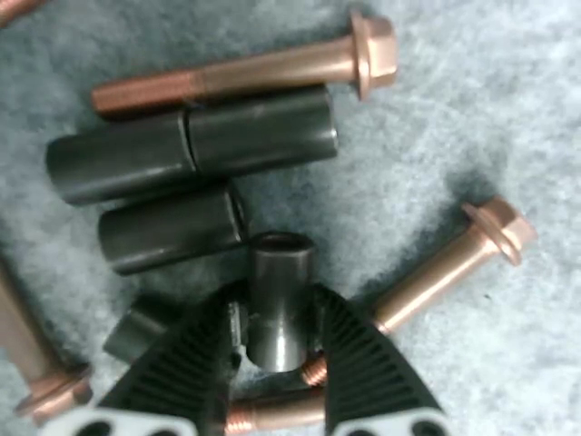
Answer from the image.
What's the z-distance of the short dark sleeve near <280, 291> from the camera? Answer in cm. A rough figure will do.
10 centimetres

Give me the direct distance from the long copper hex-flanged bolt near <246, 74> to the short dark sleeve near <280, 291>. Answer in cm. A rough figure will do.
5 centimetres

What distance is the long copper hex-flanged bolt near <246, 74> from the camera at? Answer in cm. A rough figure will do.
9 centimetres

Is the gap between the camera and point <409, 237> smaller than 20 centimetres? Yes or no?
yes

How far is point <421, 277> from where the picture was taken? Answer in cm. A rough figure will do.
11 centimetres

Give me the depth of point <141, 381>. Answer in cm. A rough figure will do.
8 centimetres

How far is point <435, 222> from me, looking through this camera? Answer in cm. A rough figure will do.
11 centimetres

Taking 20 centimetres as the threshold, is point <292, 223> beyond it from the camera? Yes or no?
no

